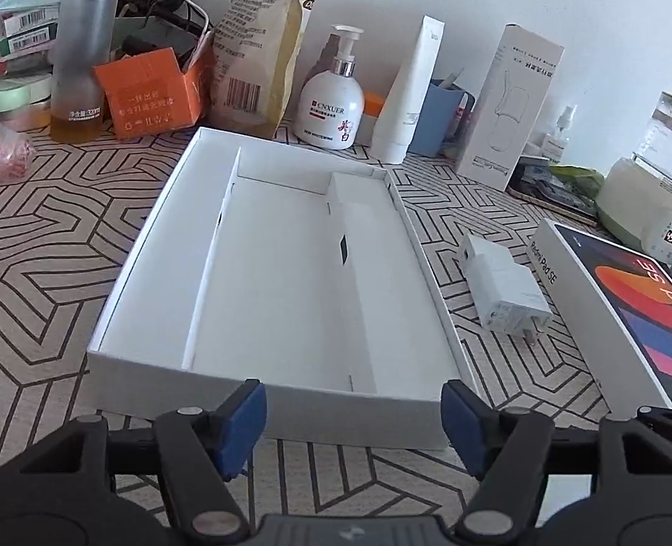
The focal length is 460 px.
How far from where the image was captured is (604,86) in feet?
2.038

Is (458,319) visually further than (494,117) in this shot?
No

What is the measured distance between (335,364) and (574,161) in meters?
0.646

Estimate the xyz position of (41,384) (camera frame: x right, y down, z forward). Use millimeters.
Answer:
(-137, 50, 178)

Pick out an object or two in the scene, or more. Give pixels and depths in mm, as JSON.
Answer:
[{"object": "frosted bottle", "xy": [81, 47], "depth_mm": 333}, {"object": "tall white carton", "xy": [512, 109], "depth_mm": 525}, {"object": "open white box tray", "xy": [146, 264], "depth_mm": 220}, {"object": "white charger plug", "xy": [505, 289], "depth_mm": 314}, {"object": "white tube", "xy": [409, 91], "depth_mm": 490}, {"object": "pump bottle", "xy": [335, 97], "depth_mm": 489}]

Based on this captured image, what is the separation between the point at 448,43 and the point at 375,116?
176 millimetres

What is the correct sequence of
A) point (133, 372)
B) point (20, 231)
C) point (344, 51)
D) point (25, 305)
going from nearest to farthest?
point (133, 372) < point (25, 305) < point (20, 231) < point (344, 51)

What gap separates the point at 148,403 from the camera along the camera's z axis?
0.180 meters

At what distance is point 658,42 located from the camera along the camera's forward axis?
0.574 metres

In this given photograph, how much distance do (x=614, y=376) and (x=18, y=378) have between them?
363 millimetres

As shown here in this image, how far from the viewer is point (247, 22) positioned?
0.414 metres

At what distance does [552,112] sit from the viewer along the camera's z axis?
64.2 centimetres

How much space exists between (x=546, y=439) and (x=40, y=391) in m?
0.201

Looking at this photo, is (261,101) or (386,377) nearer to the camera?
(386,377)

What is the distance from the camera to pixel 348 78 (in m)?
0.496

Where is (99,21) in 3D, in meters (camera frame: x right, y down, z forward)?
(-0.213, -0.224, 0.329)

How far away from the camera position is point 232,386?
177 millimetres

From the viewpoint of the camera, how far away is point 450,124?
0.584m
